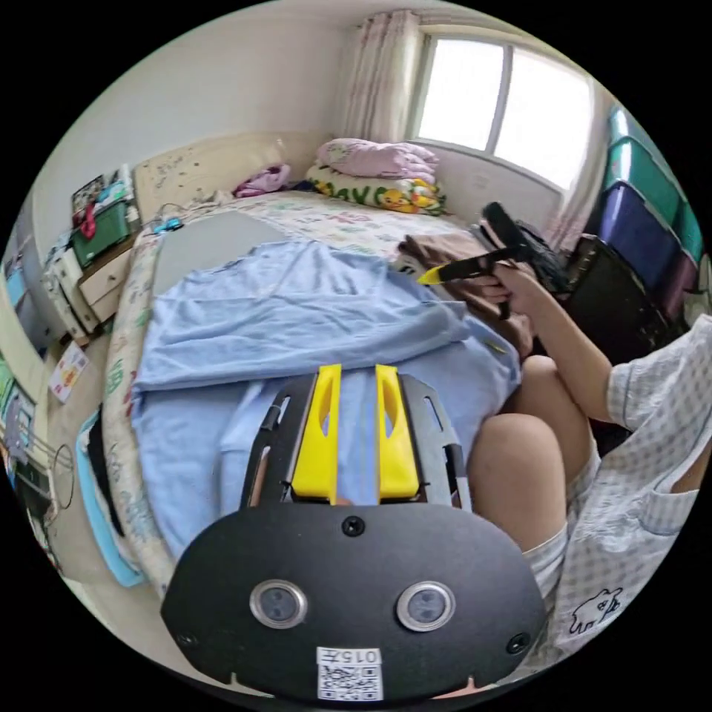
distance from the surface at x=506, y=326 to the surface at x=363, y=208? 1.085 m
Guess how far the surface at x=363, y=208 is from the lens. 1.007 m
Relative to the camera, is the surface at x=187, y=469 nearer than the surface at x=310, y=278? yep
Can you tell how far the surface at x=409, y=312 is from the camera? 0.337 m
